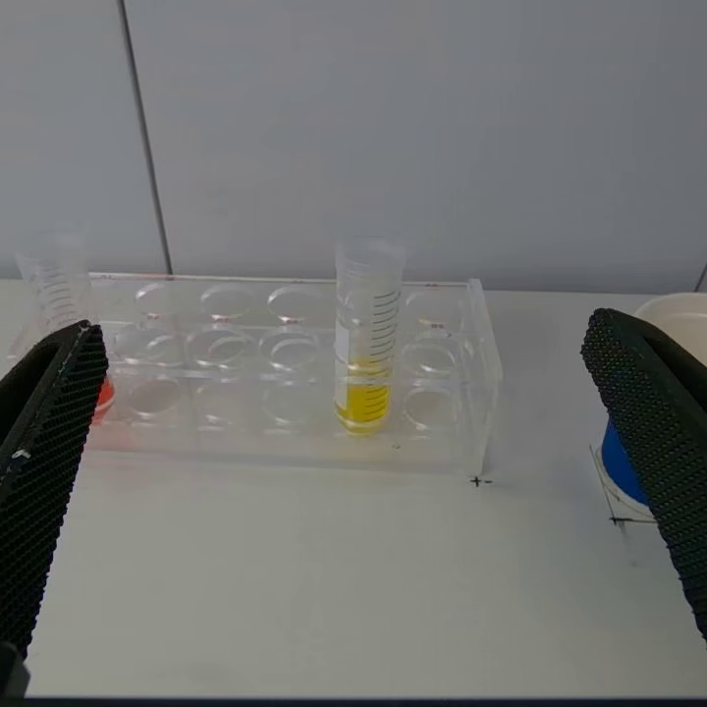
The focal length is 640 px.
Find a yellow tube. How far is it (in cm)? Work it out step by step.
Pixel: (367, 333)
Edge pixels: (335, 336), (396, 337)
Size in the image = √((396 - 335)² + (337 - 336)²) = 61 px
True size ≈ 2.8 cm
Distance = focal length × true size / size in the image = 640 × 2.8 / 61 = 29.4 cm
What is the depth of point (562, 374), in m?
0.395
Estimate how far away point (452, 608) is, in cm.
28.2
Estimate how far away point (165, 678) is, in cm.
26.2
